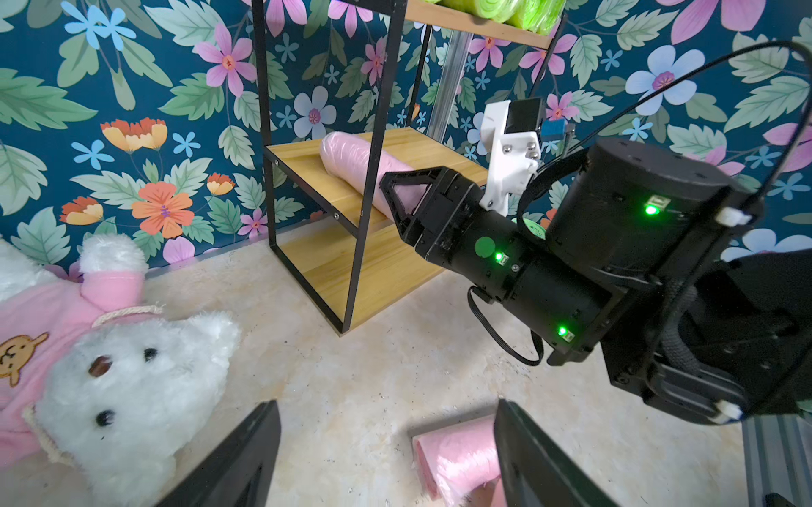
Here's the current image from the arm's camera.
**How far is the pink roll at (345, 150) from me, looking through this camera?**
316 mm

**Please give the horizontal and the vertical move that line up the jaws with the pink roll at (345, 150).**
left: 52 mm; up: 43 mm

